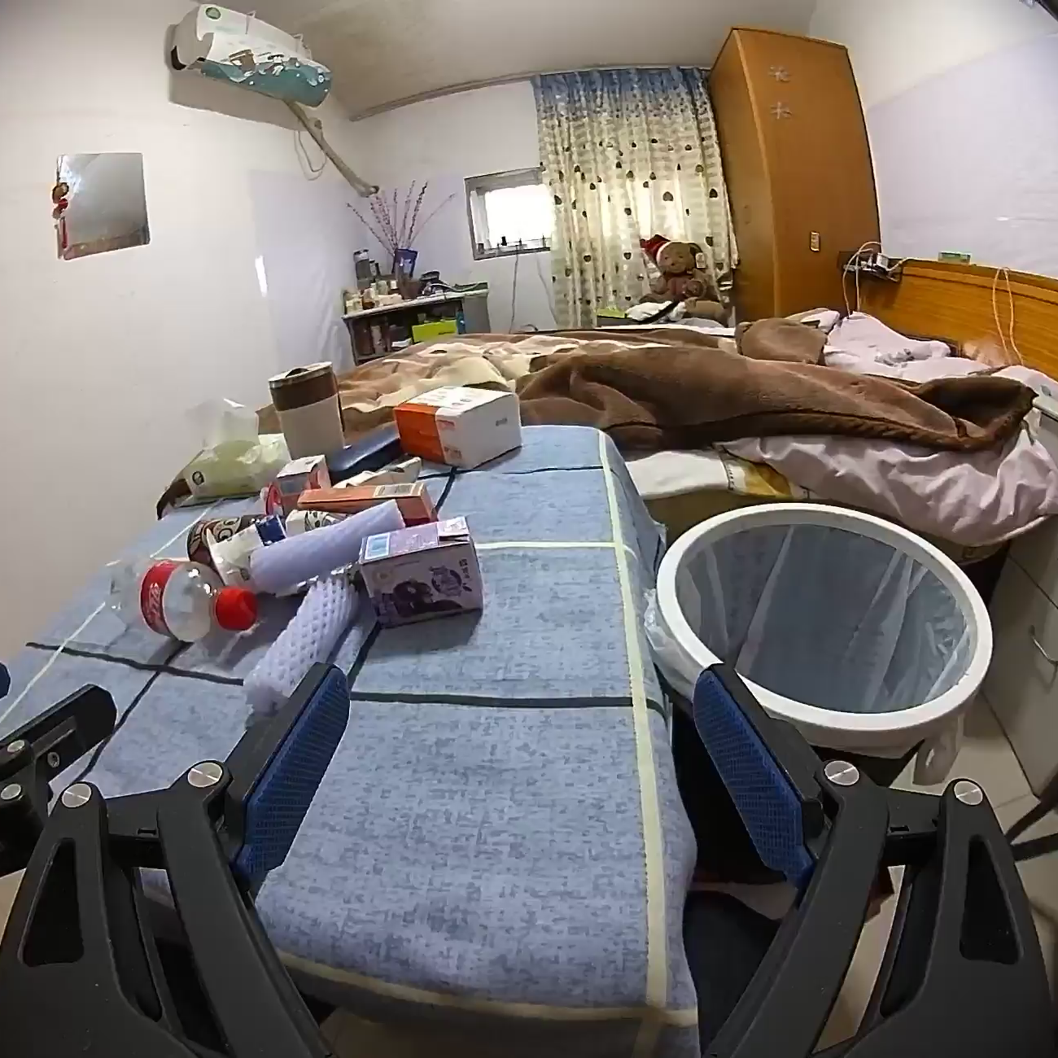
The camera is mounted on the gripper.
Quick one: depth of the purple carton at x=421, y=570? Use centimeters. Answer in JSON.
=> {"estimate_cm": 30.3}
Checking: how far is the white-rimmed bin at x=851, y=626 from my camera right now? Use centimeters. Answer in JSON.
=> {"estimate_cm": 35.9}
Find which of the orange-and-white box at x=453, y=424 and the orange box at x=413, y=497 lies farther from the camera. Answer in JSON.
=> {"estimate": "orange-and-white box"}
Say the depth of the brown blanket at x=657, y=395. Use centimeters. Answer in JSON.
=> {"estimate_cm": 80.9}
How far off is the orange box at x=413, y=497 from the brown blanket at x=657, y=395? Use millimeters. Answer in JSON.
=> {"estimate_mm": 591}
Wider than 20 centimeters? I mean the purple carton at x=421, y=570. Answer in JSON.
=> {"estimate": false}
